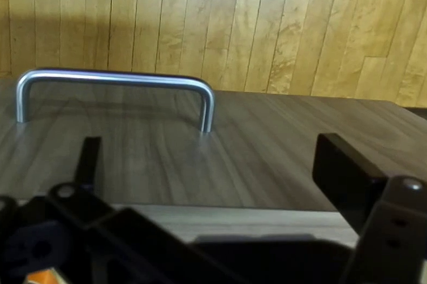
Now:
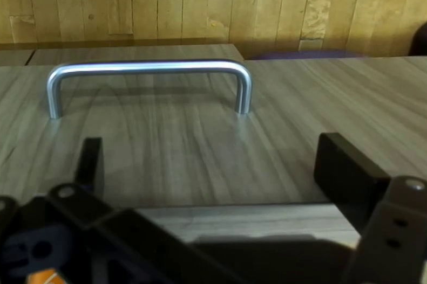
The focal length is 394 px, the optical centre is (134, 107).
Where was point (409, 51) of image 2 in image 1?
hidden
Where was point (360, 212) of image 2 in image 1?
on the gripper
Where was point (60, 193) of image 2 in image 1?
on the gripper
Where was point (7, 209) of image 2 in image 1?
on the gripper
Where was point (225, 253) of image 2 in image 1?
on the gripper
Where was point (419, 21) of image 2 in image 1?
hidden
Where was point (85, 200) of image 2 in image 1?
on the gripper
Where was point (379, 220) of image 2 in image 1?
on the gripper
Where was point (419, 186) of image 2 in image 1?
on the gripper
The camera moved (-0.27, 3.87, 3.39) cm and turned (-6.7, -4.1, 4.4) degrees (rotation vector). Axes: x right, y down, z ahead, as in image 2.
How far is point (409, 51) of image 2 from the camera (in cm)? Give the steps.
In image 1: hidden, so can't triangulate
Depth by eye ≈ 97.9 cm
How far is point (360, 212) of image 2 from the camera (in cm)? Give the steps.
In image 1: it moves with the camera, so can't triangulate
Depth by eye ≈ 12.9 cm
